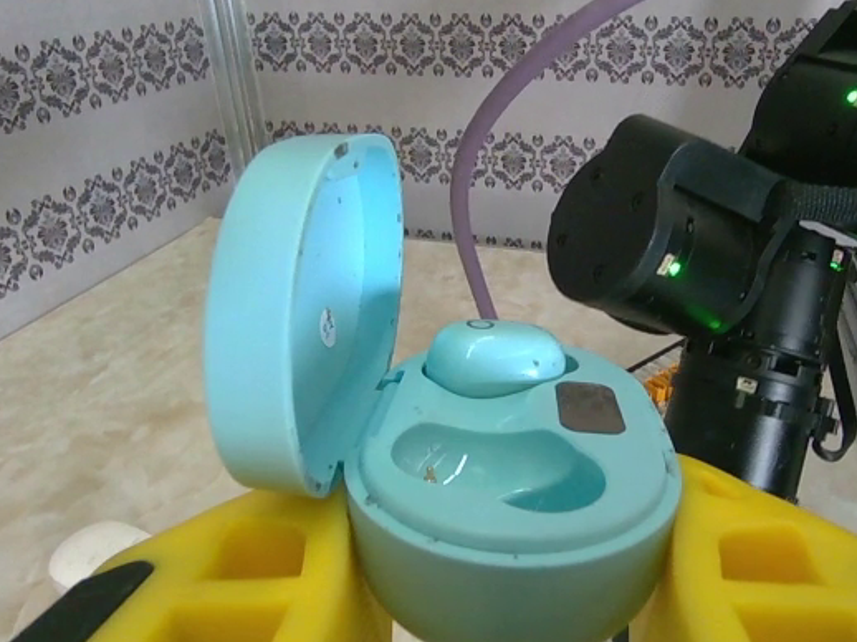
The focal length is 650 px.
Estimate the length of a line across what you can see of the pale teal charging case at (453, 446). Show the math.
Real size ≈ 5.8 cm
Edge pixels: (223, 223), (630, 618)
Size in the image = √((630 − 223)² + (618 − 223)²) = 567 px
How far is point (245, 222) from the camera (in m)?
0.06
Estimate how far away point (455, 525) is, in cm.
6.3
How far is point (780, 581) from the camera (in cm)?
7.0
